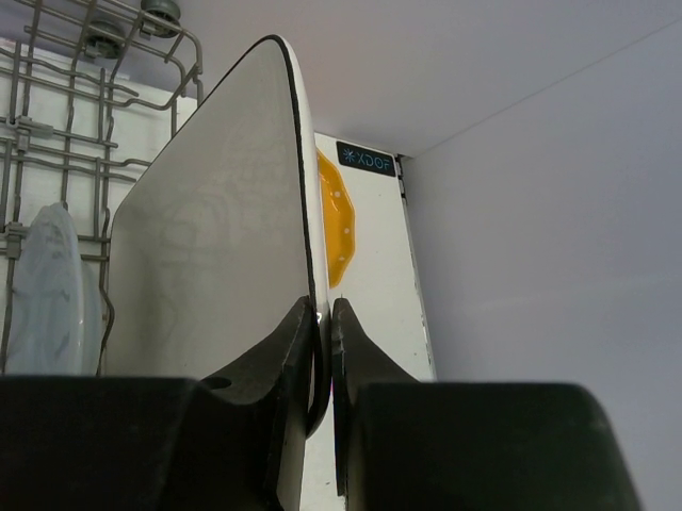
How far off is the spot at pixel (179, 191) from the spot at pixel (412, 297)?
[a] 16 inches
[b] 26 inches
a

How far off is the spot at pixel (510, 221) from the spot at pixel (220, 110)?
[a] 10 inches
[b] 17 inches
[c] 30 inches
b

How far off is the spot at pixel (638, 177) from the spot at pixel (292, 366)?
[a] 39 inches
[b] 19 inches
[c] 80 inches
b

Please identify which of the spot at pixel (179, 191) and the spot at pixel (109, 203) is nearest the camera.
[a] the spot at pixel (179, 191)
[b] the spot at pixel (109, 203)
a

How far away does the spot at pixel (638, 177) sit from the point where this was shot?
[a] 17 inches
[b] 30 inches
a

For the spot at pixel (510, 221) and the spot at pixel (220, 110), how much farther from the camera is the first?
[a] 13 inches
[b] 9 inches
a

